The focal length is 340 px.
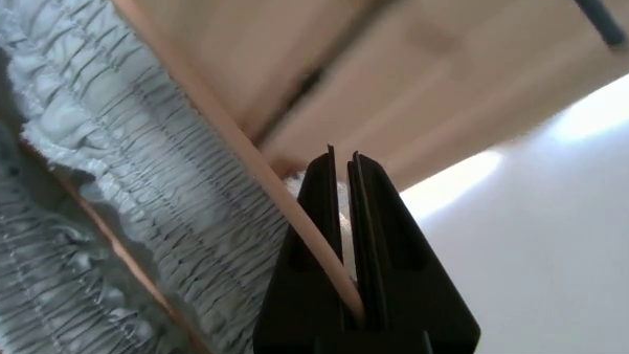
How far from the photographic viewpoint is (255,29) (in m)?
0.655

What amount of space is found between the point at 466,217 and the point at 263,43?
2.423 ft

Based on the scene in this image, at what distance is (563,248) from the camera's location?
778 mm

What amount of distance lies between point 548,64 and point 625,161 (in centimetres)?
27.6

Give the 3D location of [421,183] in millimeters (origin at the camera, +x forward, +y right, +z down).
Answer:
(1111, 353, 23)

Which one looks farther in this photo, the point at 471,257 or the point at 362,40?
the point at 471,257

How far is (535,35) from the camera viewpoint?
2.098ft

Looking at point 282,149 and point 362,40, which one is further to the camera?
point 282,149

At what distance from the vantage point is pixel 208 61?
0.726 meters

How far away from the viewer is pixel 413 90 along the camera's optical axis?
77.9 cm

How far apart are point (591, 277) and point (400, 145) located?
53.4 cm

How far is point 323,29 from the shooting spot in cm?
65.3

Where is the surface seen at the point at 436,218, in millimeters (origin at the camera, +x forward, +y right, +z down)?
(1054, 384, 130)

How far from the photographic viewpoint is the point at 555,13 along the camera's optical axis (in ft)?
1.972

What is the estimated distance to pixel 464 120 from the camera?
0.856m

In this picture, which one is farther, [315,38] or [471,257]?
[471,257]

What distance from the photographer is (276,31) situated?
0.658m

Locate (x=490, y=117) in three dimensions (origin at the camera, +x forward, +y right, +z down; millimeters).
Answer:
(844, 443, -148)

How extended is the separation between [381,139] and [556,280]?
54.0 centimetres

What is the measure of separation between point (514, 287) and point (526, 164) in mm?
317

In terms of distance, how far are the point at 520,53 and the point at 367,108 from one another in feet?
1.102
